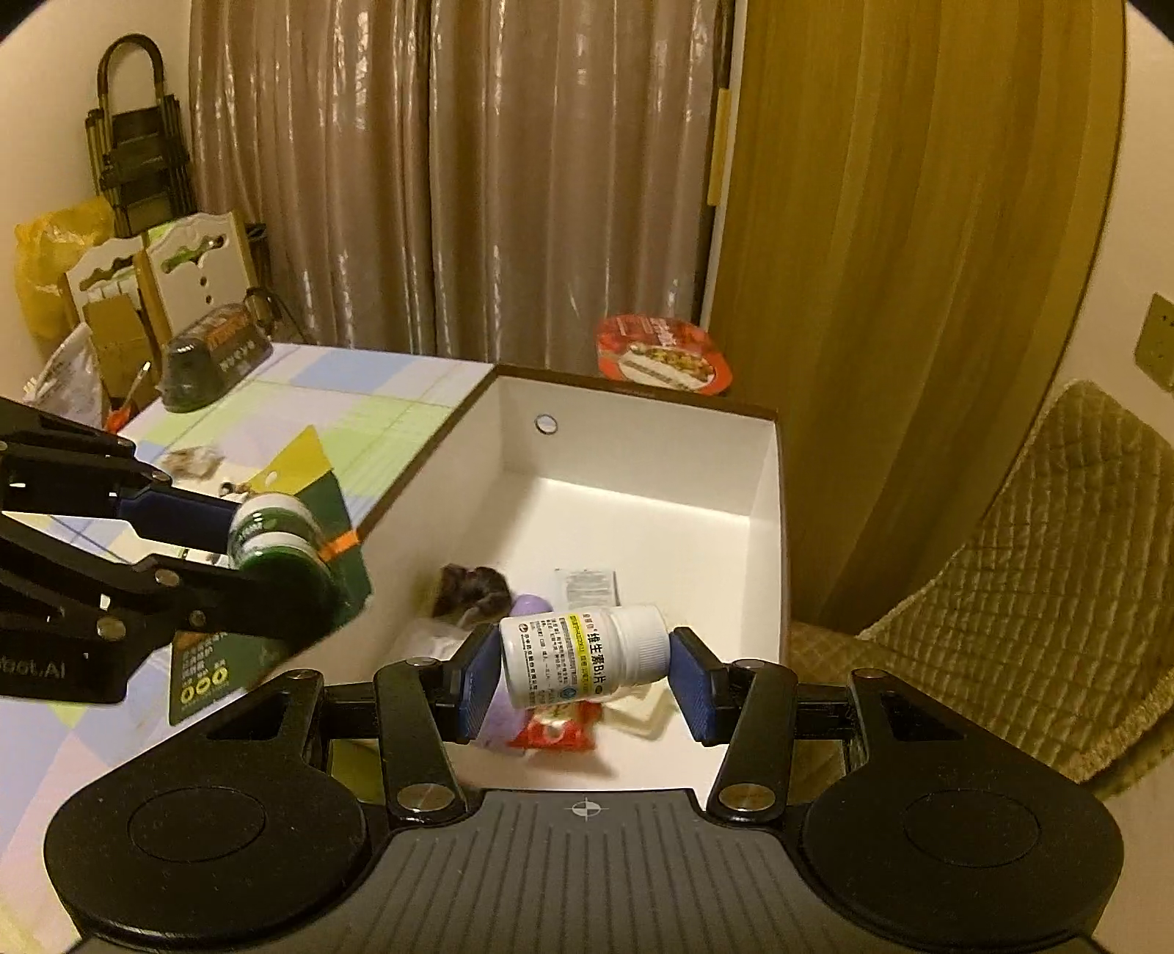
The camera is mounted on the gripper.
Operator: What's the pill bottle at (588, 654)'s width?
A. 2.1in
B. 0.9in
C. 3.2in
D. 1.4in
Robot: B. 0.9in
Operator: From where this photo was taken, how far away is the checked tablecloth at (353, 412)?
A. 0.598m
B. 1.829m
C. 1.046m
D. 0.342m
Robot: A. 0.598m
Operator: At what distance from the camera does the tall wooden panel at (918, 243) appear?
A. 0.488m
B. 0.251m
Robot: A. 0.488m
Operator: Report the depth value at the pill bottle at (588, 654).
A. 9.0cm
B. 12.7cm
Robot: B. 12.7cm
